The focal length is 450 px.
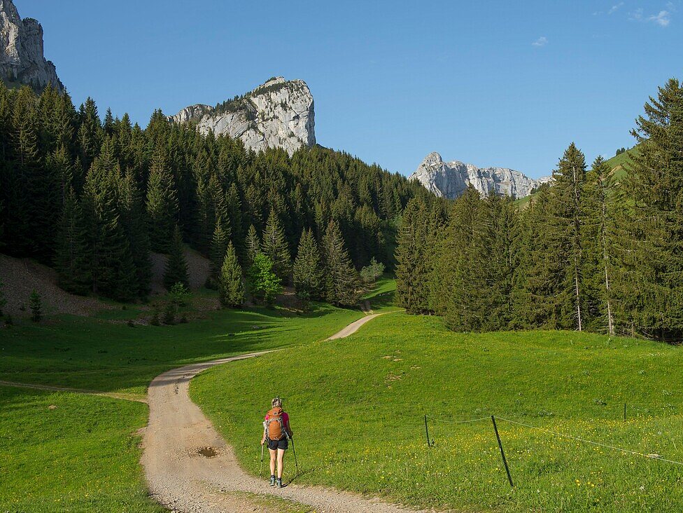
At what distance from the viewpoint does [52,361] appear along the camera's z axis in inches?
1558

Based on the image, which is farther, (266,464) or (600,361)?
(600,361)

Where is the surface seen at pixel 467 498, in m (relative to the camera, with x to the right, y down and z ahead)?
(2.79, 5.34, 9.83)

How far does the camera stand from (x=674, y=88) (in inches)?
1473

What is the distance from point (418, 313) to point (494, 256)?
28.1m

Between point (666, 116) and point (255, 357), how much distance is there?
42.0m

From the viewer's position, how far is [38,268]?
2800 inches

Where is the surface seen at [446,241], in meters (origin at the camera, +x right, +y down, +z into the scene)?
(16.53, -2.35, 70.23)

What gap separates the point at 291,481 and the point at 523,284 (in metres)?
39.9

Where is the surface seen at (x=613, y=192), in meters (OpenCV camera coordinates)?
(26.56, -6.24, 43.15)

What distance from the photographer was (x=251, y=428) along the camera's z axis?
22581 millimetres

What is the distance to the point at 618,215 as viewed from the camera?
128ft

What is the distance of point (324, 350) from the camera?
120 feet

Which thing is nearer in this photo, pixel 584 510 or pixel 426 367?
pixel 584 510

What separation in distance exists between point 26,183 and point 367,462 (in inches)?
3487

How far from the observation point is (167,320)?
64.0 meters

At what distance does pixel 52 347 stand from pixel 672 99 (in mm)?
61268

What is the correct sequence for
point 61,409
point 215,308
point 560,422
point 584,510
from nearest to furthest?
point 584,510 < point 560,422 < point 61,409 < point 215,308

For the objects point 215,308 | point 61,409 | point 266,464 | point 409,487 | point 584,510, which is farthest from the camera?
point 215,308

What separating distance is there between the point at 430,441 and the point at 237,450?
825cm

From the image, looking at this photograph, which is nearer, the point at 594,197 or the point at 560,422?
the point at 560,422

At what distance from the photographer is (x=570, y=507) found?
8456 mm

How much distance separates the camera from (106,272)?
69.2 metres
